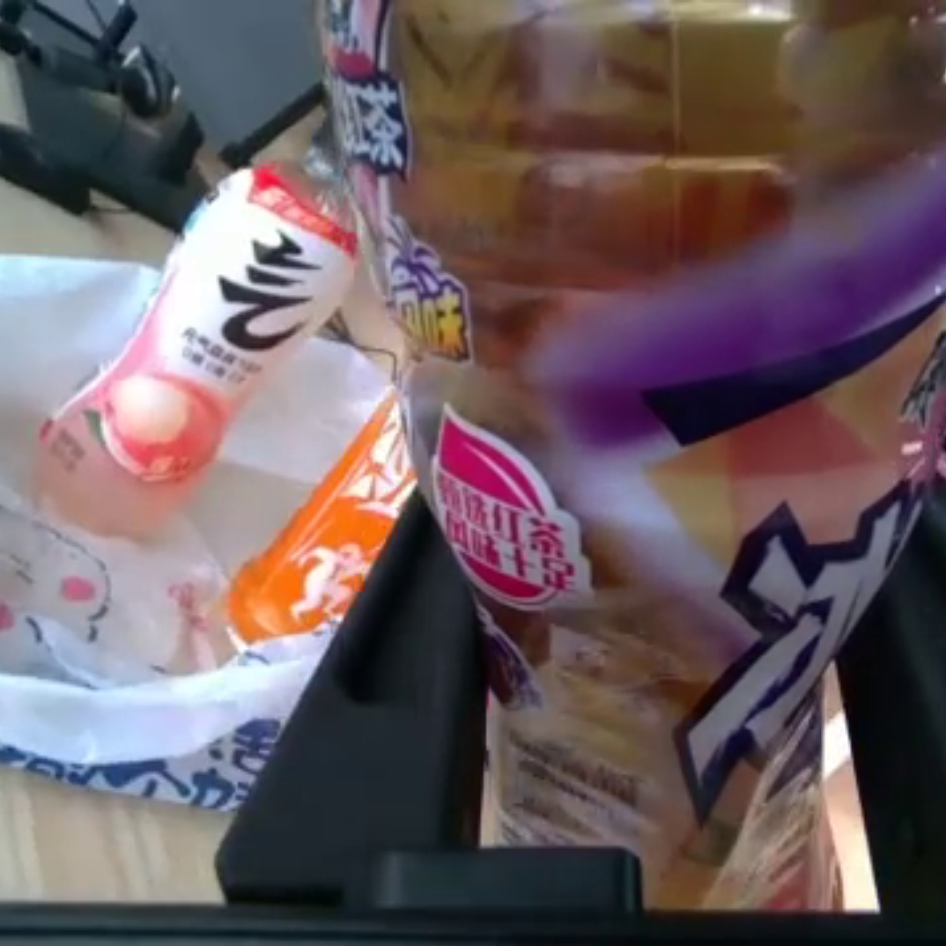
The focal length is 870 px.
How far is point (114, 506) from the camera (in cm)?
38.2
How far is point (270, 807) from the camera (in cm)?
6.8
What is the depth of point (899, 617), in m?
0.089
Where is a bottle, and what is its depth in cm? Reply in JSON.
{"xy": [260, 268], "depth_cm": 35.1}
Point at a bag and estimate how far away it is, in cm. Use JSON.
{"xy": [30, 632], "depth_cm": 30.8}
